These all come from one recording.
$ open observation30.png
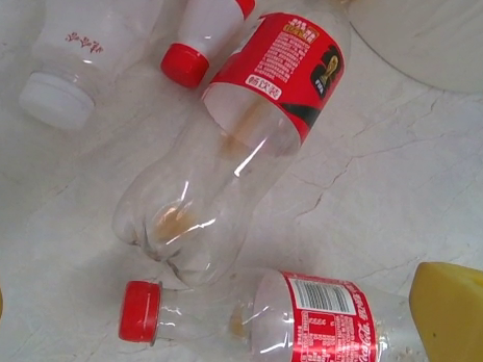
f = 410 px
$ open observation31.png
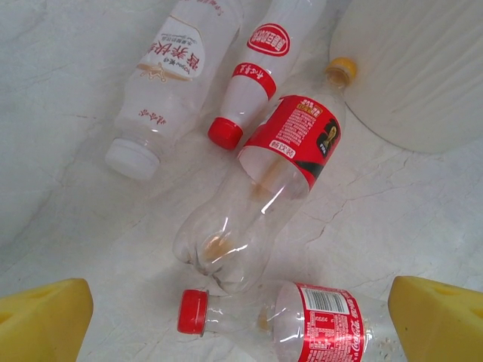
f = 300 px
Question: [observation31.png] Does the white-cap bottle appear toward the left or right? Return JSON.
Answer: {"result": "left"}

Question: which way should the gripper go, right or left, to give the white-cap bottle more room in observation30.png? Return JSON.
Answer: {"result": "right"}

